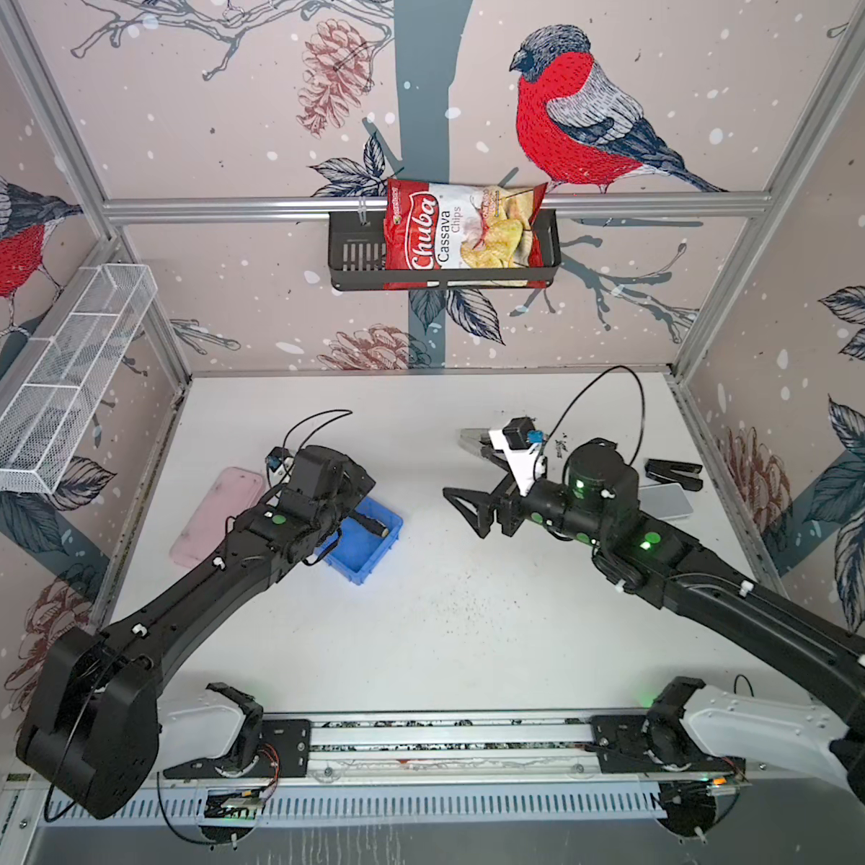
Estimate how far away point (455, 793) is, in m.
0.715
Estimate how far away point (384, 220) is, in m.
0.896
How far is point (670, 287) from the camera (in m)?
1.097
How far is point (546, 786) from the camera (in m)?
0.724
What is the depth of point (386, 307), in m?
1.145
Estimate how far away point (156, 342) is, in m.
1.171
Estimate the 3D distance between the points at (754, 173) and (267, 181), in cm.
85.1
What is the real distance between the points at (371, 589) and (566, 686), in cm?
34.6
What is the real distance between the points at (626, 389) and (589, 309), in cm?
21.1
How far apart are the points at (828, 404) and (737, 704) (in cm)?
51.2
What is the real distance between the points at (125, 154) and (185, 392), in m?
0.533
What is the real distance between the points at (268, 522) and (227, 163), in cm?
66.1
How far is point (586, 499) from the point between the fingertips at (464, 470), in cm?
19.6
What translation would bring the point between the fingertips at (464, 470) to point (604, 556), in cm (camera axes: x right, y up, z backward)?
13.5, -7.8, 15.7
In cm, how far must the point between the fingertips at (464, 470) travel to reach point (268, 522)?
27.5
